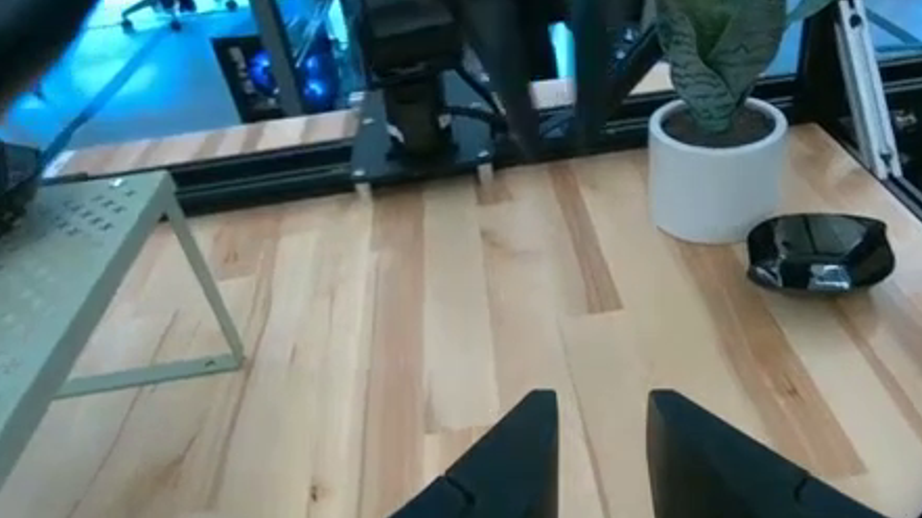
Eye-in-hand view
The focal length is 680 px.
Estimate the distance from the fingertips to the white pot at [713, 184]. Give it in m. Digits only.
0.380
